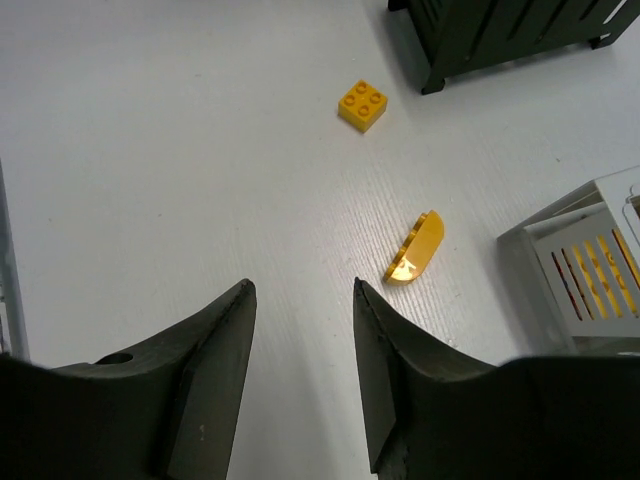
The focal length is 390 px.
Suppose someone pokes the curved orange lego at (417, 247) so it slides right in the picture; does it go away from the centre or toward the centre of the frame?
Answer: away from the centre
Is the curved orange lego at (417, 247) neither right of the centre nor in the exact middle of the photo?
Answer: no
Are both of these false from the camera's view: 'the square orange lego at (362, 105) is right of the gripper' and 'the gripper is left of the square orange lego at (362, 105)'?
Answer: no
